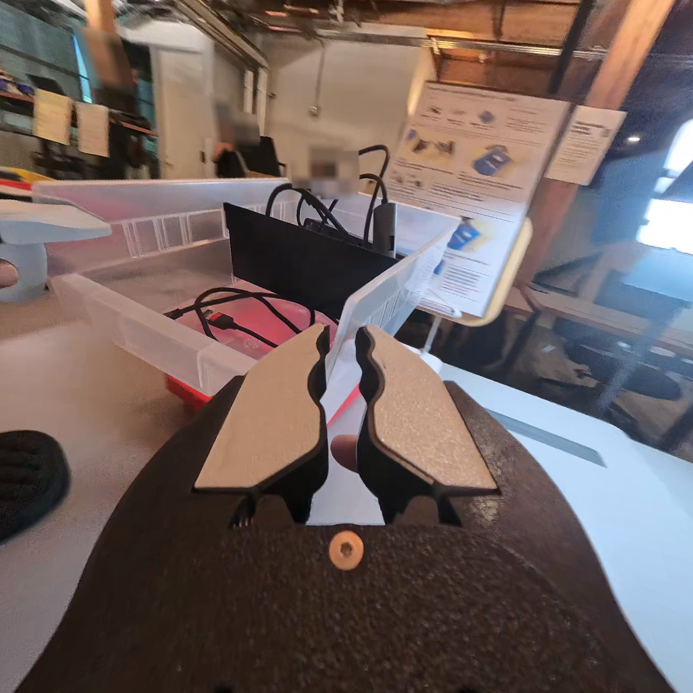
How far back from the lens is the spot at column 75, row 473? It's about 29.9 cm away.
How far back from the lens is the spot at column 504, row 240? It's about 54.9 cm away.
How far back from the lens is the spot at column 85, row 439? It's about 33.6 cm away.
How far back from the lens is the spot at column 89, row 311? It's about 17.5 cm away.
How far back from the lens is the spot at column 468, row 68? It's about 440.5 cm away.
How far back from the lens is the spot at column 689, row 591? It's about 33.0 cm away.
